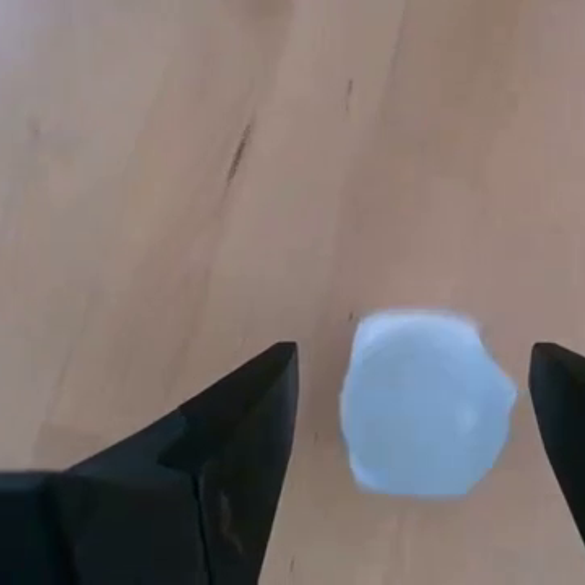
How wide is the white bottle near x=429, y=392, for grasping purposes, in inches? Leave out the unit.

1.5

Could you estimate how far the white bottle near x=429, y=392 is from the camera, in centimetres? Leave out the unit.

11.9

